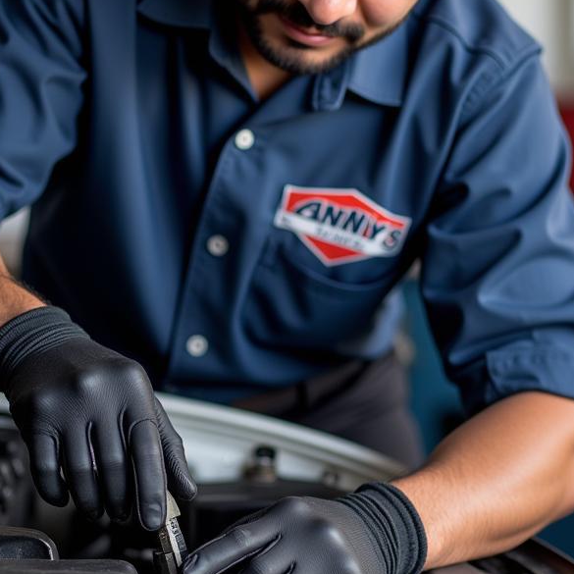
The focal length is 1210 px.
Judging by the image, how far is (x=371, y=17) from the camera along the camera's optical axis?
3.94ft

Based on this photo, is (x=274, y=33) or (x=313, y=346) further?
(x=313, y=346)

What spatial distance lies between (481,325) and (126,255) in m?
0.41

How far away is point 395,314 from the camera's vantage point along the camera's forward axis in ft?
5.57

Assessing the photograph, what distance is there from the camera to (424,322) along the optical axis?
3083 millimetres

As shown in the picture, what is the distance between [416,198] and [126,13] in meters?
0.39

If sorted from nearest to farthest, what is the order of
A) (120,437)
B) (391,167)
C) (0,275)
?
(120,437) → (0,275) → (391,167)

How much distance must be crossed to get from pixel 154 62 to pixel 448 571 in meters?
0.69

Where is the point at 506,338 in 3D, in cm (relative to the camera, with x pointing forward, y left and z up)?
(129, -23, -5)

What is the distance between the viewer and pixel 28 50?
131cm

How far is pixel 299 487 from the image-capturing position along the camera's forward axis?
117cm

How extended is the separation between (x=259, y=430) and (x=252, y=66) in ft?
1.42

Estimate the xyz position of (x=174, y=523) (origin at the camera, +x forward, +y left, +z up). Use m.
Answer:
(0.91, 0.08, -0.17)

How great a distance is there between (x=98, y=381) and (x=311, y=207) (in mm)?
544

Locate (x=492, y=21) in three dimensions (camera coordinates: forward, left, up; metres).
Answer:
(1.40, -0.24, 0.31)

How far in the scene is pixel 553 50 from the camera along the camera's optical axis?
4.57 metres

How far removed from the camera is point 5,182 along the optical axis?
1.28m

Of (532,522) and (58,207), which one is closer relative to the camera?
(532,522)

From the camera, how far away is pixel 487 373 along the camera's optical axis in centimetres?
127

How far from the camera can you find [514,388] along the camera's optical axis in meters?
1.25

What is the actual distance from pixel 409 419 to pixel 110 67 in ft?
2.13

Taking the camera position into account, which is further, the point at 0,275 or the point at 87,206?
the point at 87,206

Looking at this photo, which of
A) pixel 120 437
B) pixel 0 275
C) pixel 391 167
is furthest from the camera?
pixel 391 167
